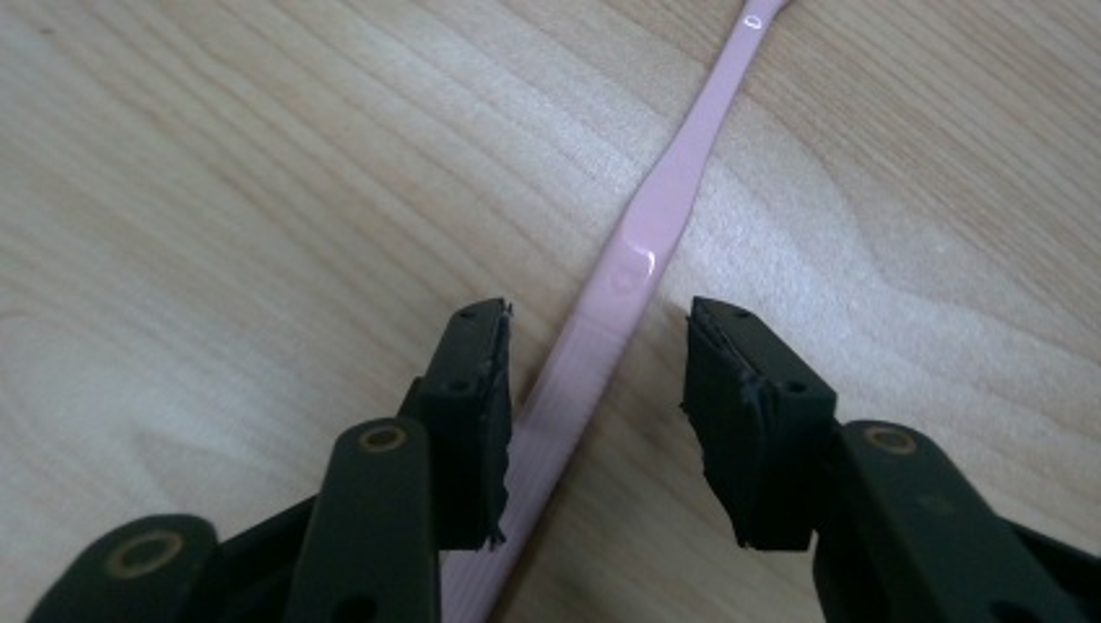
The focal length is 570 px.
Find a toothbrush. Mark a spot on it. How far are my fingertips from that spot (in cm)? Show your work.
Where the fingertips would meet: pixel (594, 344), depth ~ 11.2 cm
Toothbrush: pixel (640, 247), depth ~ 11.5 cm
Ahead = object depth - fingertip depth = 11.5 - 11.2 = 0.3 cm
Right of the fingertips ~ 1.0 cm
Down from the fingertips ~ -1.9 cm
Distance = sqrt(ahead**2 + right**2 + down**2) = sqrt(0.3**2 + 1.0**2 + (-1.9)**2) = 2.2 cm
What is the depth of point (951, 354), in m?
0.112
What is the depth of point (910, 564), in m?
0.051
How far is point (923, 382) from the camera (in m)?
0.113
